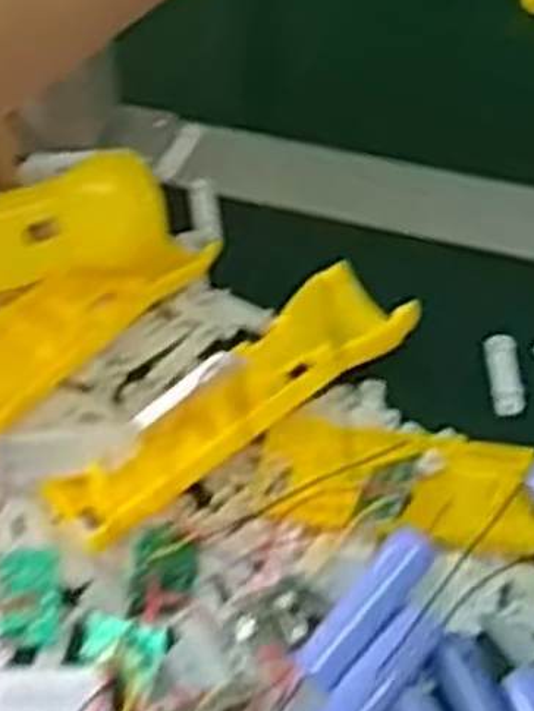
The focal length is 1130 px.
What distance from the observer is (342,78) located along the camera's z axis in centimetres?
108.4

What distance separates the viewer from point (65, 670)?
0.42m

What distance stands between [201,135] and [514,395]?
0.20 meters

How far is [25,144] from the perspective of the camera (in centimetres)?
53.5

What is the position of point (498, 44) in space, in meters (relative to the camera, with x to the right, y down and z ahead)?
(0.211, -0.286, 1.038)

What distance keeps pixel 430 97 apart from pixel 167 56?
0.825 feet

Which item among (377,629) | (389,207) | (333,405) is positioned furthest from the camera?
(389,207)

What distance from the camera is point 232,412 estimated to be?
44.7cm

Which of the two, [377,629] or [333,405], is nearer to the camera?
[377,629]

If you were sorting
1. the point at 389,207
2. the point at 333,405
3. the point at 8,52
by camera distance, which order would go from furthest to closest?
the point at 389,207, the point at 333,405, the point at 8,52

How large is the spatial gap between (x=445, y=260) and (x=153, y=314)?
0.15m

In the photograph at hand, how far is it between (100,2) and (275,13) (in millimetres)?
776

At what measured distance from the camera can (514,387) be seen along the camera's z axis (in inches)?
19.39

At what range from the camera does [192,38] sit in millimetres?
1048

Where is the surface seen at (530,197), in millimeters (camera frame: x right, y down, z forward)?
(126, -76, 548)

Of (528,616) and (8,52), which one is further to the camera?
(528,616)

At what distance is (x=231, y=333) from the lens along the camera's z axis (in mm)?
502

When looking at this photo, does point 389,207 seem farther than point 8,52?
Yes

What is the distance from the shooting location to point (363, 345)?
459 millimetres

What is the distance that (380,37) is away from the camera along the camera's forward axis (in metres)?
1.06

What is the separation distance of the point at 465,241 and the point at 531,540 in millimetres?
163

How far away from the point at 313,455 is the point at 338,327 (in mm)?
52

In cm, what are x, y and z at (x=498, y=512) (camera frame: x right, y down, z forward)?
(8.7, 5.9, 44.1)
